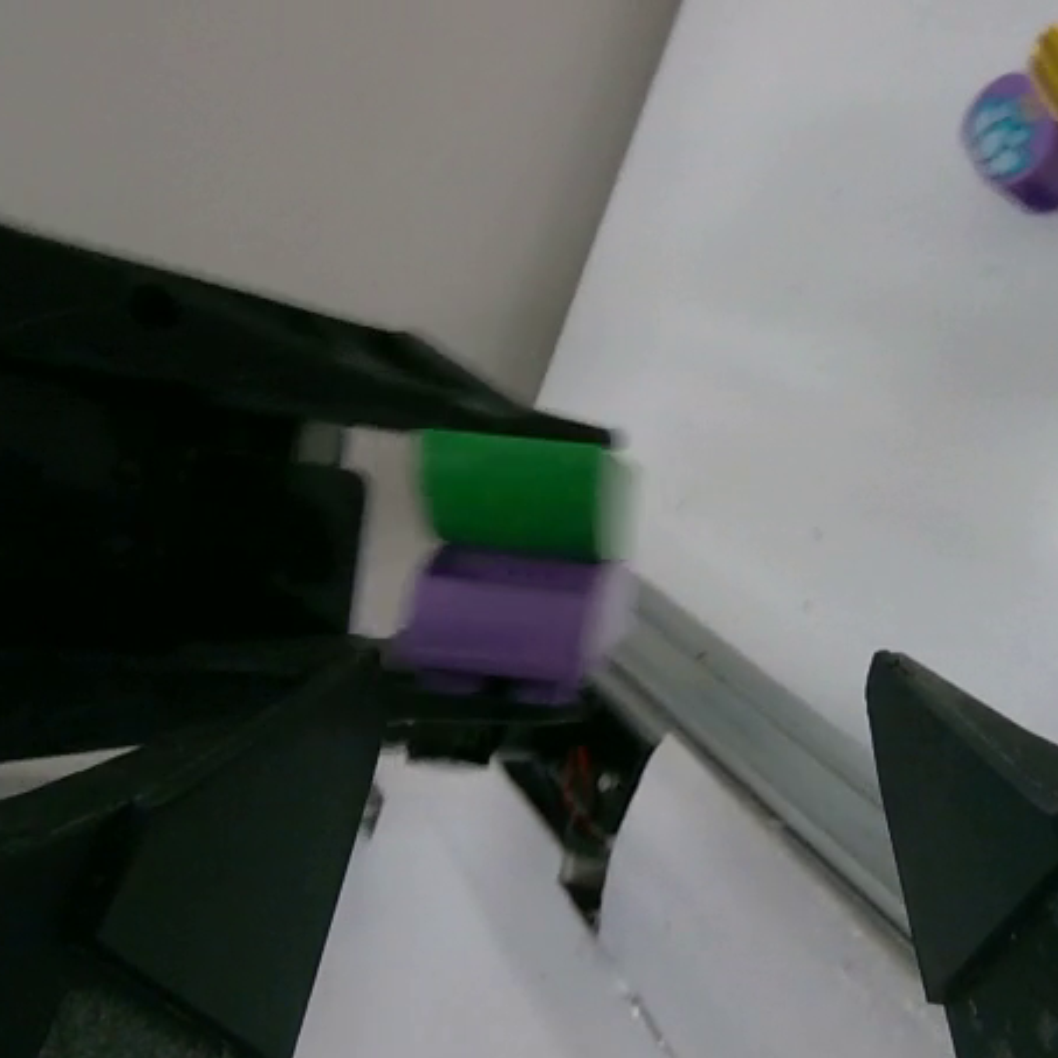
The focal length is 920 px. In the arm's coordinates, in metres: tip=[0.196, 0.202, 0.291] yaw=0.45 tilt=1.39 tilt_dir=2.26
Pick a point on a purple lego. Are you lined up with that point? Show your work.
Purple lego: pixel (1028, 157)
Where the gripper would land if lowered vertically: (623, 670)
Gap right in the picture ≈ -0.024 m, ignoring height (the point only appears right of the landing spot because of the viewpoint)
Gap up in the picture ≈ 0.283 m
Picture right, in the arm's axes = (cos(yaw), sin(yaw)) = (cos(0.45), sin(0.45)) = (0.900, 0.435)
Picture up, in the arm's axes = (-sin(yaw), cos(yaw)) = (-0.435, 0.900)
Move = gap right · picture right + gap up · picture up = -0.024 · (0.900, 0.435) + 0.283 · (-0.435, 0.900) = (-0.145, 0.244) m
Goal = tip + move = (0.196, 0.202) + (-0.145, 0.244) = (0.051, 0.446) m
Length of the move = √((-0.145)² + 0.244²) = 0.284 m
Lined up (within 0.02 m)? 0.284 ≥ 0.02, so no
